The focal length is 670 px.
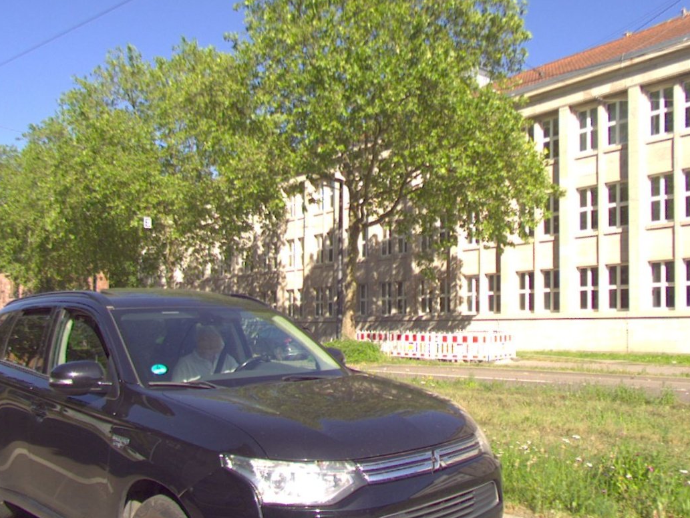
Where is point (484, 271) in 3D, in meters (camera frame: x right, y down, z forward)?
(7.14, 0.67, 34.22)

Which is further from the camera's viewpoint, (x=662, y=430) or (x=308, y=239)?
(x=308, y=239)

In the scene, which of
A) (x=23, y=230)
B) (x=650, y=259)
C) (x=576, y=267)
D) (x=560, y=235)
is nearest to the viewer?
(x=650, y=259)

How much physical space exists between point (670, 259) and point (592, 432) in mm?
21291

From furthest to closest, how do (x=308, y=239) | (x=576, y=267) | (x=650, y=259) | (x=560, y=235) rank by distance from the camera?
(x=308, y=239), (x=560, y=235), (x=576, y=267), (x=650, y=259)

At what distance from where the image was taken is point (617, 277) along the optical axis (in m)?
28.8

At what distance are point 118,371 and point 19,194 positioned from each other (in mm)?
51123

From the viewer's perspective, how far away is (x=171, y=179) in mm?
41726

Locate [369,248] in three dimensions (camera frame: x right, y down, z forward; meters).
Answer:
(1.51, -0.54, 40.58)

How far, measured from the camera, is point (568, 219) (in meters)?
30.5

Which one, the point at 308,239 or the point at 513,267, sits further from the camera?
the point at 308,239

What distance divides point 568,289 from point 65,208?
90.4ft

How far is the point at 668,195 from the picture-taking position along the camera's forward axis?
29891 millimetres

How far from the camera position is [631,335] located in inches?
1085

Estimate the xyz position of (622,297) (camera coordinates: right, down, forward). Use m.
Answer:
(11.91, 1.62, 28.53)

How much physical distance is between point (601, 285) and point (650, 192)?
8.27m

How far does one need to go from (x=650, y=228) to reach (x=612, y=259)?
1.93 metres

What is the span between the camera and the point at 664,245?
1072 inches

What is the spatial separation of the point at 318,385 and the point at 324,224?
4046 centimetres

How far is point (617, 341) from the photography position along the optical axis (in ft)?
91.8

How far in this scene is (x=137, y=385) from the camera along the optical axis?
512 centimetres

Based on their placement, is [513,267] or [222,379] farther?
[513,267]

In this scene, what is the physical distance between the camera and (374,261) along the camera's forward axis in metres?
40.5
